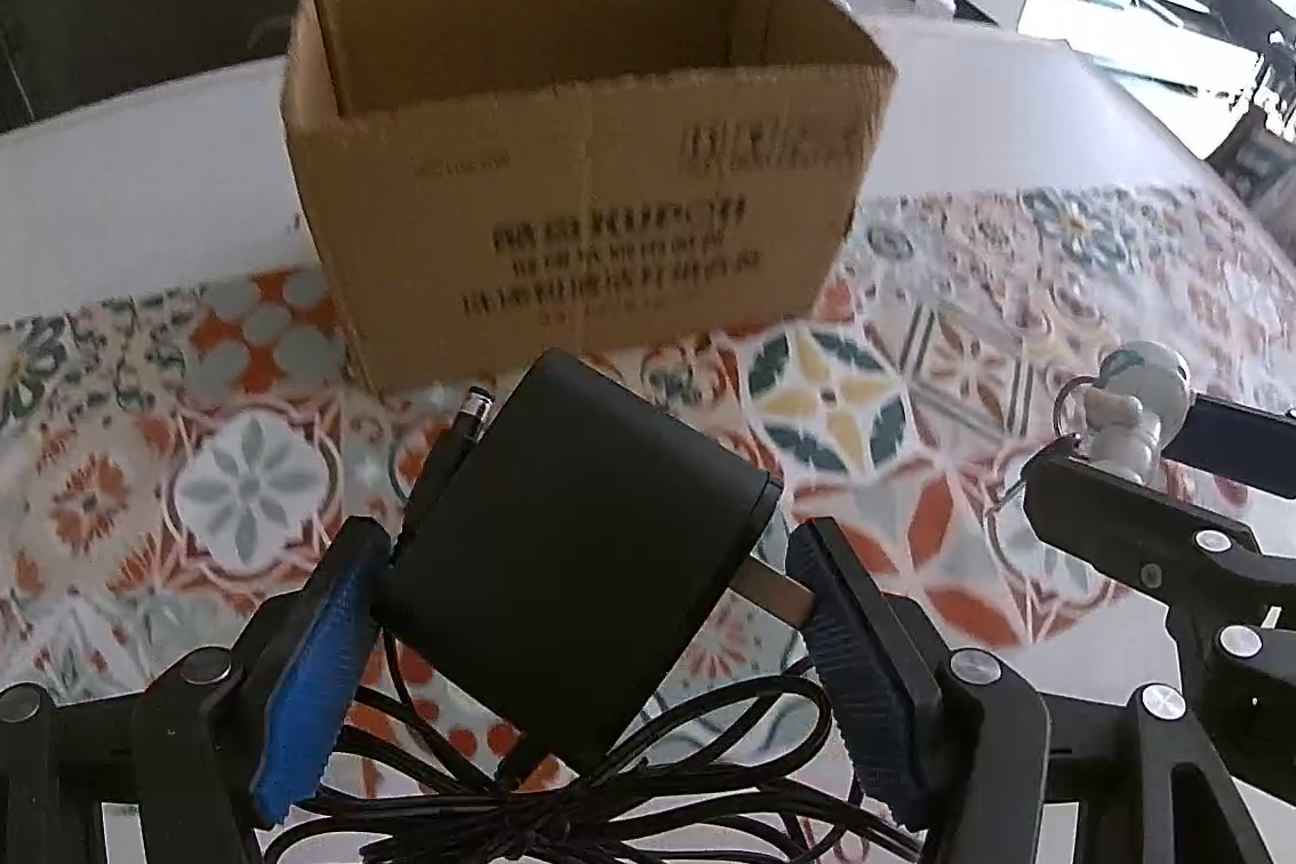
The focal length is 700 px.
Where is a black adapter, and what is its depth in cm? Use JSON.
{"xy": [586, 534], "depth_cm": 9.6}
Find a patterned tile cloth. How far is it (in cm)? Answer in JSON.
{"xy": [174, 462], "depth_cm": 29.1}
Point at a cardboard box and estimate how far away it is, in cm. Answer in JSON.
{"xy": [586, 148], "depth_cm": 23.9}
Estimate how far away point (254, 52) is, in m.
0.574
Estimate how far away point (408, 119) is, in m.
0.211
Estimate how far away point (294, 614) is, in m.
0.085
